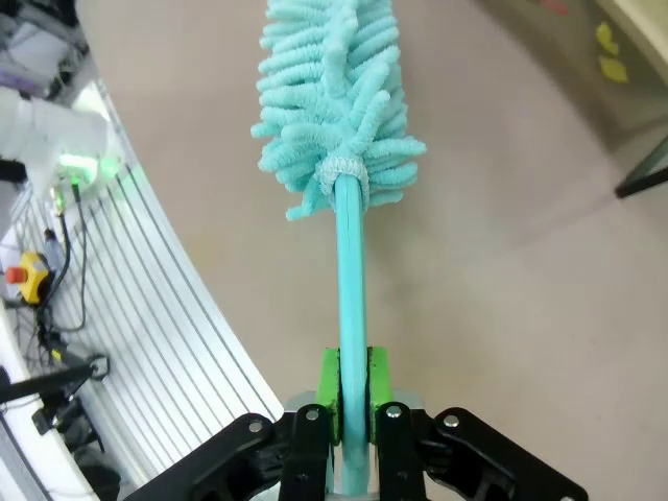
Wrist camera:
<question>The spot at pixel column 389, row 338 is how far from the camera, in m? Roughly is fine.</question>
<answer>about 0.33m</answer>
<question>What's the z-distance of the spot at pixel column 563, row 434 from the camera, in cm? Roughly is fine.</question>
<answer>about 27cm</answer>
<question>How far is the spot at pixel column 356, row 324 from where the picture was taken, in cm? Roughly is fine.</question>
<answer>about 12cm</answer>
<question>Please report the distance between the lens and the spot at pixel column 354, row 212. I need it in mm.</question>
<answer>about 132mm</answer>
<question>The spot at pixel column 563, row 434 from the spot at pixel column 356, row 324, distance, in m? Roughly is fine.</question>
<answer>about 0.29m</answer>
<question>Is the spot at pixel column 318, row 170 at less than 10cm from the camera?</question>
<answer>no</answer>
